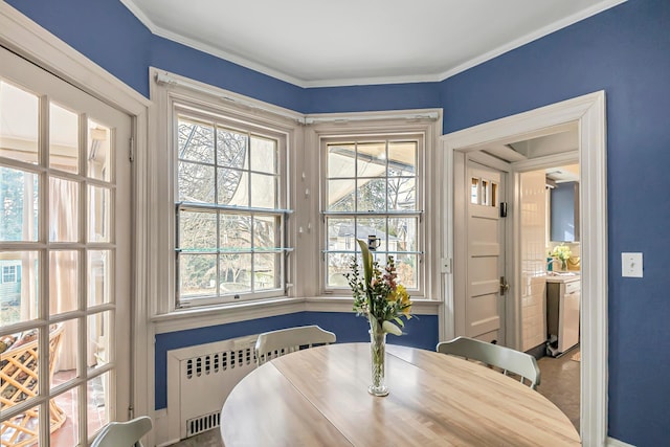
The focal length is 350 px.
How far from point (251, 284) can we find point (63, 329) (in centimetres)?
120

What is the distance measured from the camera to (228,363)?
7.84 ft

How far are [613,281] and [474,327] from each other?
1.21 m

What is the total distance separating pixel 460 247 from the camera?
2717 mm

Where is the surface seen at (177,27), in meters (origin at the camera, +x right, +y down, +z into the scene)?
(-0.96, -1.20, 2.14)

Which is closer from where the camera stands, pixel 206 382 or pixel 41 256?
pixel 41 256

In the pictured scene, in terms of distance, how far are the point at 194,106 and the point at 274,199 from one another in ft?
2.86

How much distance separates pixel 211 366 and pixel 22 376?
1093 mm

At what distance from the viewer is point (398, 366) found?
155cm

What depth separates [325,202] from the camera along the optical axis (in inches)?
112

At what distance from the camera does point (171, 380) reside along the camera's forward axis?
7.07 ft

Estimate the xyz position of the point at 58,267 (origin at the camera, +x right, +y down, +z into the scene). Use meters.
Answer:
(-1.22, 0.19, 1.54)

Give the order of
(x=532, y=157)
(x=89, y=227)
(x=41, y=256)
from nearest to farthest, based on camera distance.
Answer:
(x=41, y=256), (x=89, y=227), (x=532, y=157)

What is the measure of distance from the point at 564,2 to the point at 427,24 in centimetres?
73

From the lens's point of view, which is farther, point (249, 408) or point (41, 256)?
point (41, 256)

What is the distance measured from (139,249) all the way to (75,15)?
46.2 inches

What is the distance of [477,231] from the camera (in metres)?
2.99

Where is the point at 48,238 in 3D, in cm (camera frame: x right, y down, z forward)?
(-121, 6, 148)

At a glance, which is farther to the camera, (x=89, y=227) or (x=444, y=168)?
(x=444, y=168)

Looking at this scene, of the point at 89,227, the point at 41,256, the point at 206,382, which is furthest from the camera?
the point at 206,382

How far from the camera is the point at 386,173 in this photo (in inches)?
112

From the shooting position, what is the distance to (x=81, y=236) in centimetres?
167

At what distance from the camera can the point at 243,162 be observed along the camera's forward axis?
2.60 metres
